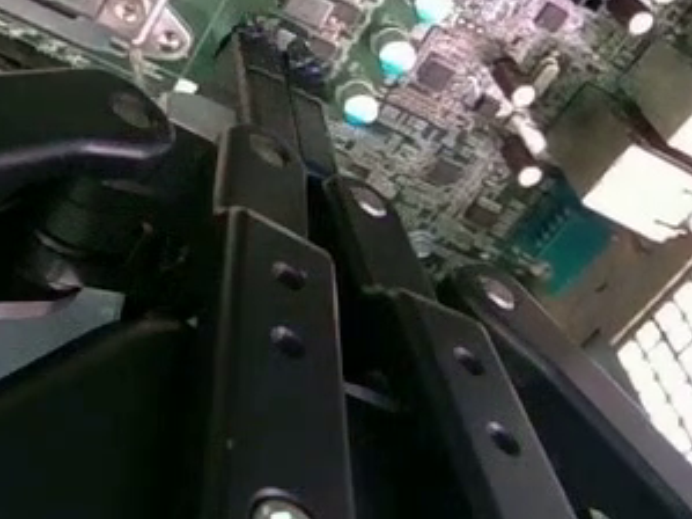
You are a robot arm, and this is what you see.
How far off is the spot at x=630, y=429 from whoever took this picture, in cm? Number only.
10.9
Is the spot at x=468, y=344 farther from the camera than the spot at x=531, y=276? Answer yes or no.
No.
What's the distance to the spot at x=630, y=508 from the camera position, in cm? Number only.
10.4
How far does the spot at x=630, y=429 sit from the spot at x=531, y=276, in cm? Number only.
14.3
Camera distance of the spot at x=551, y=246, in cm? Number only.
24.1
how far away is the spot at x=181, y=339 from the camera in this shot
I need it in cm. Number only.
8.8
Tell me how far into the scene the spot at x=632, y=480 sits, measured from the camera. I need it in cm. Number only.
10.5
